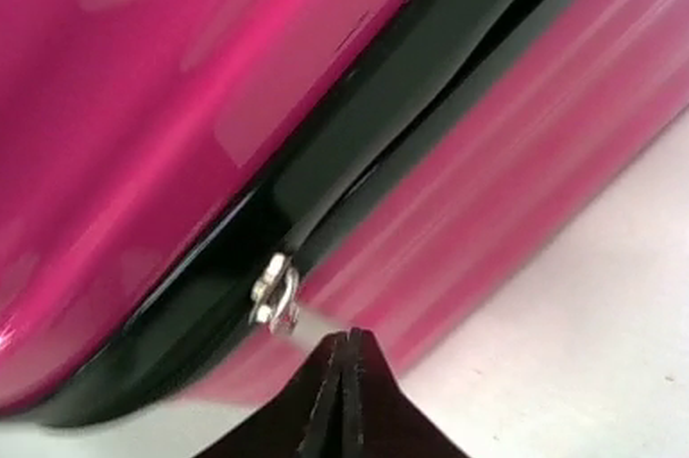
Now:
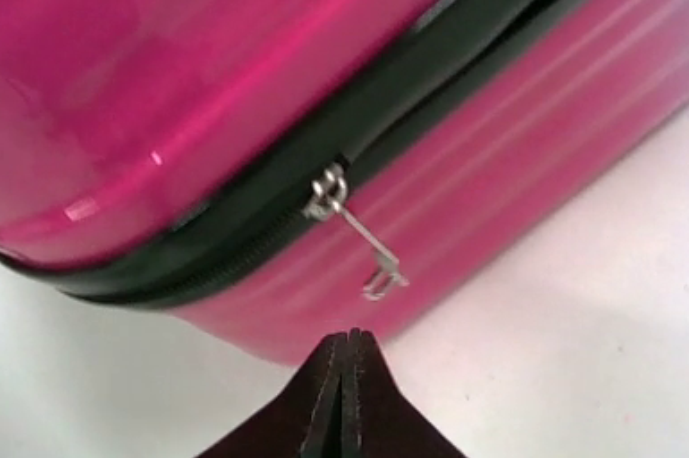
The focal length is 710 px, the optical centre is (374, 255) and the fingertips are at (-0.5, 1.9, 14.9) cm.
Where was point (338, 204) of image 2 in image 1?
[285, 299]
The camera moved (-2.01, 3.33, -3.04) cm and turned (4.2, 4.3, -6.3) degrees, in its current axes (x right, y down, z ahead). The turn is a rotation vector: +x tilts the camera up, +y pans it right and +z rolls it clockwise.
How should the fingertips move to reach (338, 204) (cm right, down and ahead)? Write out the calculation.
Same point in image 1: (285, 299)
Lens distortion: small
With the camera's turn undone = (285, 299) rotated by (-4.2, -4.3, 6.3) degrees = (222, 339)
Shift in y = 339 - 204 = 135 px
Pixels from centre = 339 - 255 = 84 px
Depth = (focal length * move down - pixels from centre * move ahead) / shift = (710 * 3.33 - 84 * (-3.04)) / 135 = (2364.3 - (-255.36)) / 135 = 2619.66 / 135 = 19.4 cm
Right of the camera = (x - centre x) * depth / focal length = (338 - 374) * 19.4 / 710 = -1.0 cm
Down from the camera = (y - centre y) * depth / focal length = (204 - 255) * 19.4 / 710 = -1.4 cm
From the fingertips = (right, down, depth) - fingertips = (-1.0, -1.4, 19.4) - (-0.5, 1.9, 14.9) = (-0.5, -3.3, 4.5) cm
Between the fingers? no
